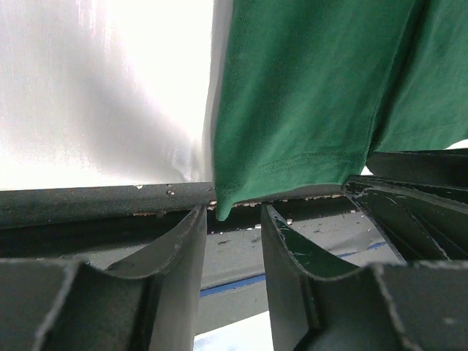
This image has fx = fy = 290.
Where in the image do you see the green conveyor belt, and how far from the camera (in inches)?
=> I can't see the green conveyor belt here.
Test item: indicate whether the green t-shirt located at x=307, y=94 is located left or right of the gripper.
=> Right for the green t-shirt located at x=307, y=94.
